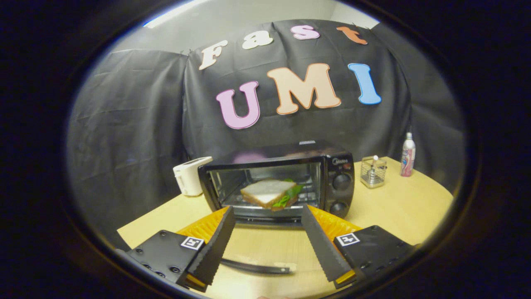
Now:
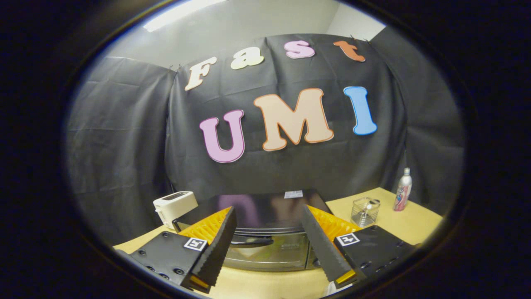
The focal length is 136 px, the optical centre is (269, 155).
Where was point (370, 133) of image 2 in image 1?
[375, 103]
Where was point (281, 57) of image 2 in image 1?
[289, 38]
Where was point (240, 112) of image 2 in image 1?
[255, 83]
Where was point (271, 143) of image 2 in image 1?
[284, 108]
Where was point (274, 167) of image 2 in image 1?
[287, 130]
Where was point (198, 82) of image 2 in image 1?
[211, 61]
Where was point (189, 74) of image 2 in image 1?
[201, 56]
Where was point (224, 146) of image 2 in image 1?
[240, 113]
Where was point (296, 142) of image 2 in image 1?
[307, 106]
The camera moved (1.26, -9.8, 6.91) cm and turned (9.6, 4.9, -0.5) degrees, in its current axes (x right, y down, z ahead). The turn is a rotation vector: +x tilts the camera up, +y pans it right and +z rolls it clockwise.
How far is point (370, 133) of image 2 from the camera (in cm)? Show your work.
Same point in image 1: (375, 103)
Lens distortion: too large to triangulate
Depth ≈ 56.2 cm
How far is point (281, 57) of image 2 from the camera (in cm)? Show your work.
Same point in image 1: (289, 38)
Lens distortion: too large to triangulate
Depth ≈ 60.8 cm
